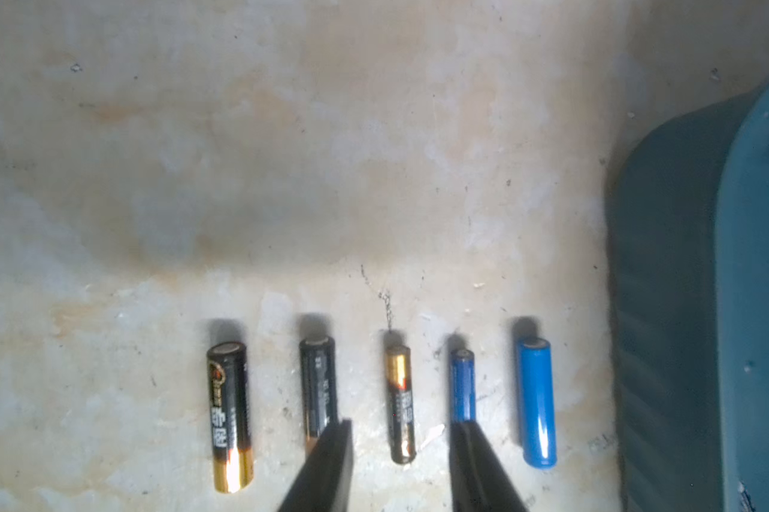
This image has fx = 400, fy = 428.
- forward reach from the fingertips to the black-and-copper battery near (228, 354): 1.8 in
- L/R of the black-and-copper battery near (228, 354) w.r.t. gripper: left
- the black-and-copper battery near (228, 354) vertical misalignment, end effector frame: down by 0.8 in
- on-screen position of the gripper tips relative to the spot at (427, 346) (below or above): below
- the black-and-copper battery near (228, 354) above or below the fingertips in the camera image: above
